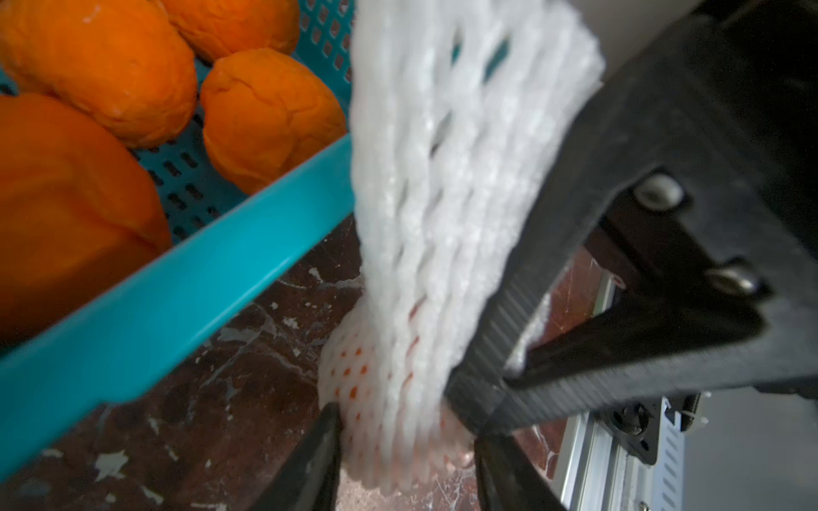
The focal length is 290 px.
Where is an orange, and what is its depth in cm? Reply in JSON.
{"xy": [274, 114], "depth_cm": 11.8}
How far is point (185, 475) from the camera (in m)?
0.121
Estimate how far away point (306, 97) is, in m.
0.126
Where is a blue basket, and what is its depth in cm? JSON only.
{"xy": [100, 357], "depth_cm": 4.7}
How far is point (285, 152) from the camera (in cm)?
12.6
